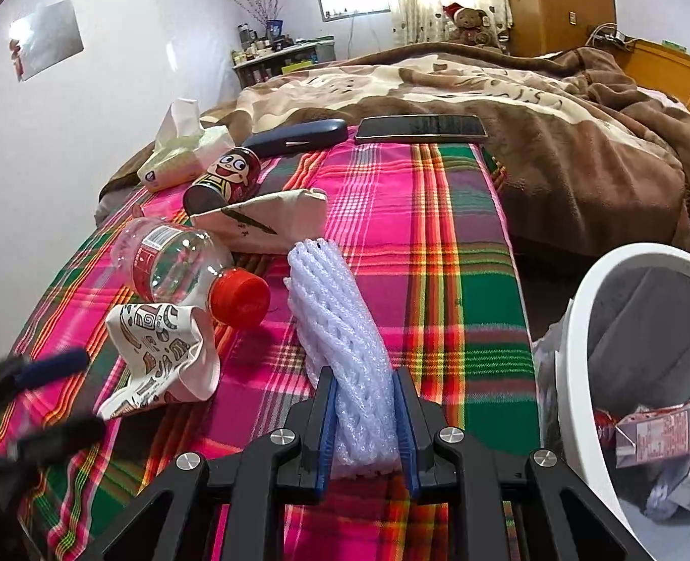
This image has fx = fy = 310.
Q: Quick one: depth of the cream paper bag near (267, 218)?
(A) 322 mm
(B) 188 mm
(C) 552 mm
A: (B)
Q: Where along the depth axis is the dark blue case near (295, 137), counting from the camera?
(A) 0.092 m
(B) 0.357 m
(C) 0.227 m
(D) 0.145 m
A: (B)
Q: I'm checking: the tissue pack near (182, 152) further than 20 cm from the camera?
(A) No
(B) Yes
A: (B)
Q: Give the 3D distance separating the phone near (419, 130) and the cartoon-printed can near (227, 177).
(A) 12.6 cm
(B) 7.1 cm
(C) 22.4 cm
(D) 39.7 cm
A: (C)
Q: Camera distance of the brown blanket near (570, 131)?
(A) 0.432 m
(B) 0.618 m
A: (A)
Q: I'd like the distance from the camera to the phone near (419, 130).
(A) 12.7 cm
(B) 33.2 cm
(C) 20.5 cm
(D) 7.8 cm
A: (B)
